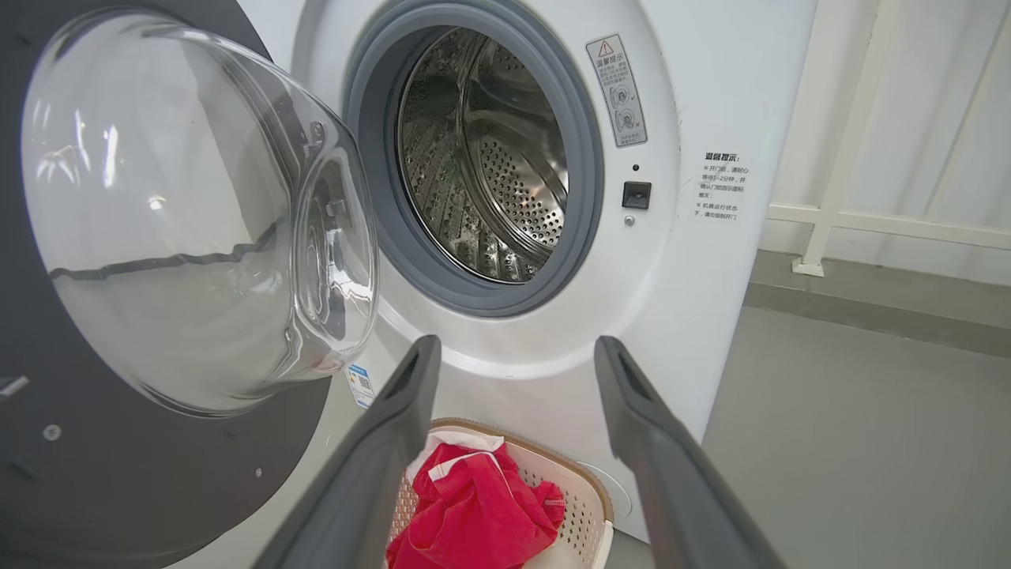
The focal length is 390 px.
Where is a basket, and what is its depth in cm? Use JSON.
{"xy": [588, 524], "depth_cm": 48.4}
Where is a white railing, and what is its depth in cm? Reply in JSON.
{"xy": [826, 216], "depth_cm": 95.8}
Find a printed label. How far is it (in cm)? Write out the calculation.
Position in the image: (605, 50)
Edges: (602, 39), (635, 143)
Size in the image = sqrt((635 - 602)**2 + (143 - 39)**2) = 109 px
Real size ~ 8.2 cm
Distance = focal length * real size / size in the image = 390 * 8.2 / 109 = 29.3 cm
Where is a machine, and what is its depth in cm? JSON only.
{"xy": [648, 119], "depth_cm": 29.7}
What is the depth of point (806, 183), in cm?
101.2
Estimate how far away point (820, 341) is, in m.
0.908
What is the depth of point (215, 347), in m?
0.253
